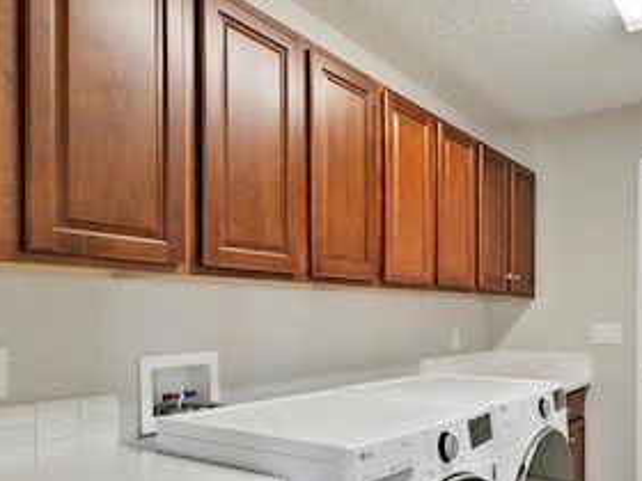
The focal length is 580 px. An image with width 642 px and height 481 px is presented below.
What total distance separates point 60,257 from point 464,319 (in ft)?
7.41

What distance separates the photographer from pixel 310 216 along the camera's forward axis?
1.79 metres

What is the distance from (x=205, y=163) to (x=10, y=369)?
666 mm

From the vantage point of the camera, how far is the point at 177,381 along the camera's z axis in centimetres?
182

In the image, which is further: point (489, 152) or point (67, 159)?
point (489, 152)

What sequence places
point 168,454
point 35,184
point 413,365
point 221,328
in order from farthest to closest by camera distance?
point 413,365 → point 221,328 → point 168,454 → point 35,184

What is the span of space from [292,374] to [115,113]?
113 centimetres

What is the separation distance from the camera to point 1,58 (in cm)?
124

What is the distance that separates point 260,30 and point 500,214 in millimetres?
1568

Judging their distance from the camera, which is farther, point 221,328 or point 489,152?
point 489,152

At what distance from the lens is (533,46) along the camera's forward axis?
7.53 feet

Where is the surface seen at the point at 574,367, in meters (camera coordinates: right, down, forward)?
(1.37, 0.69, 2.85)

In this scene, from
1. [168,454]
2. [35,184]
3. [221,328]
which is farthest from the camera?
[221,328]

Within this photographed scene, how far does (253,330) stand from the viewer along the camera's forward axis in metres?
2.06

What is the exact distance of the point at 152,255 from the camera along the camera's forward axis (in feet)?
4.64

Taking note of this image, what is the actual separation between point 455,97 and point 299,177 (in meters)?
1.46

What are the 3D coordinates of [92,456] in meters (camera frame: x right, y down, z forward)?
(-0.55, 0.56, 1.56)

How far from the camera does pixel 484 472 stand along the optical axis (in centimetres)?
147

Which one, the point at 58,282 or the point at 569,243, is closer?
the point at 58,282

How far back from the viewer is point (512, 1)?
1989mm

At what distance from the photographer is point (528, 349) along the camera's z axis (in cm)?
307

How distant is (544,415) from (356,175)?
1.04 metres

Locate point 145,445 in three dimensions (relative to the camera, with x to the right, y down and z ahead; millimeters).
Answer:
(-467, 583, 1691)
